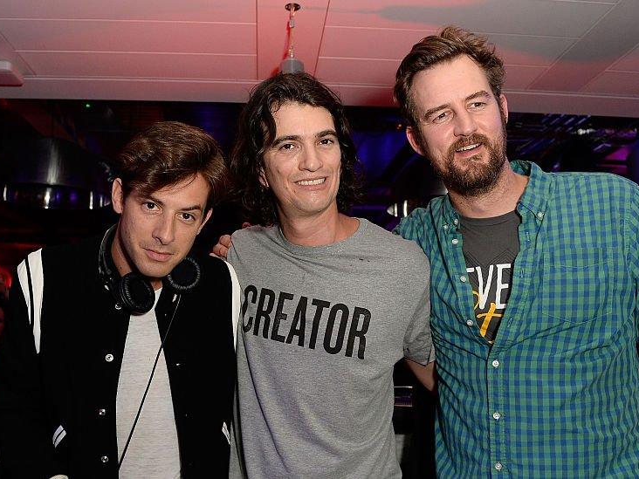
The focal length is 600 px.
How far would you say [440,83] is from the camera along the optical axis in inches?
82.2

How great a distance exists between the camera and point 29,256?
1817 mm

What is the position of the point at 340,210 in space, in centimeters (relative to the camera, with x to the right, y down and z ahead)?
(8, -12, 246)

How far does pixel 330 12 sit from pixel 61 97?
2.92 meters

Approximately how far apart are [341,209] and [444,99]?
2.06 feet

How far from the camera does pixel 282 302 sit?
1904 mm

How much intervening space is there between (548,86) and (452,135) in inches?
155

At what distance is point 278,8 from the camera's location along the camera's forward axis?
399 cm

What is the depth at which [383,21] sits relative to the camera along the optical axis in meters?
4.18

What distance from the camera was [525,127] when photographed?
7778mm

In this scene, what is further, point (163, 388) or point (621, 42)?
point (621, 42)

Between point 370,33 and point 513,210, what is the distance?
2.73 meters

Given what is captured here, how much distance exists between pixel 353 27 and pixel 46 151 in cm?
264

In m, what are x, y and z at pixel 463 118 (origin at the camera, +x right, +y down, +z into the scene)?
(0.47, -0.40, 2.01)

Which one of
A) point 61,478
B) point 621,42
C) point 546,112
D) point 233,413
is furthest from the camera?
point 546,112

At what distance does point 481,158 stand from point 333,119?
0.54 meters

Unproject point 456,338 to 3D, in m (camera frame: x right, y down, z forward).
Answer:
(0.43, 0.31, 1.92)

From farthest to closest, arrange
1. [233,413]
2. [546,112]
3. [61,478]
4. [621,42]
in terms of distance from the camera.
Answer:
[546,112] > [621,42] > [233,413] > [61,478]

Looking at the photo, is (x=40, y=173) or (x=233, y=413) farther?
(x=40, y=173)

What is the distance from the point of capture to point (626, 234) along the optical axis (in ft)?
6.07

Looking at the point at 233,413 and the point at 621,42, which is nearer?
the point at 233,413

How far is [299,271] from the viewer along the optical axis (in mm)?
1948

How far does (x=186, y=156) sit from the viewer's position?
74.2 inches
